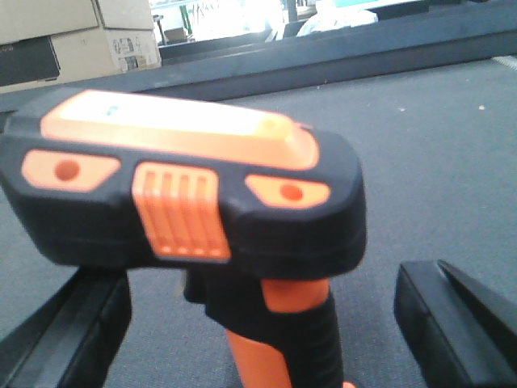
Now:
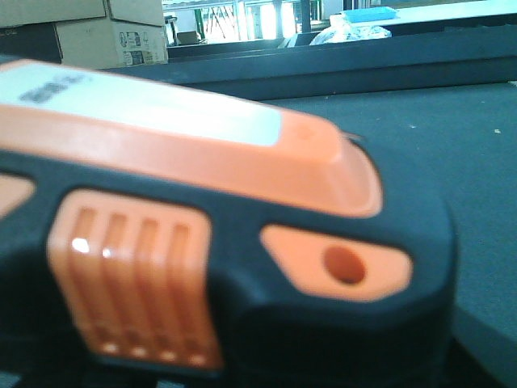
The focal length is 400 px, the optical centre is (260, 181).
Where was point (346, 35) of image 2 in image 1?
[332, 21]
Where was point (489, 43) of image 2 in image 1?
[471, 22]
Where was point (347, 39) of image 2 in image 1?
[334, 26]
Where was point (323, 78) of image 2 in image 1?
[314, 68]
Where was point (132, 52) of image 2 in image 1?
[126, 58]
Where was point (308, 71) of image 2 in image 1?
[299, 63]
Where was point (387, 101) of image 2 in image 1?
[377, 86]
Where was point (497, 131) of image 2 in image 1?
[481, 107]
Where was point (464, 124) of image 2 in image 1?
[451, 103]
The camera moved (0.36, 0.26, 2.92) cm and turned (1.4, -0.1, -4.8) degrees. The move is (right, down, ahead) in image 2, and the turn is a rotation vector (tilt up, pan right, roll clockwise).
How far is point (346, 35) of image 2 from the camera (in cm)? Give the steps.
In image 1: (332, 21)
Lens distortion: small
Without the rotation = (332, 21) rotated by (-1.4, 0.1, 4.8) degrees = (345, 39)
Parallax in y = 39 − 35 = 4 px, too small to triangulate
Estimated depth ≈ 144.2 cm
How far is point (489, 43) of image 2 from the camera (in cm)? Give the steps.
In image 1: (471, 22)
Lens distortion: small
Without the rotation = (471, 22) rotated by (-1.4, 0.1, 4.8) degrees = (482, 51)
Parallax in y = 51 − 43 = 8 px, too small to triangulate
Estimated depth ≈ 64.5 cm
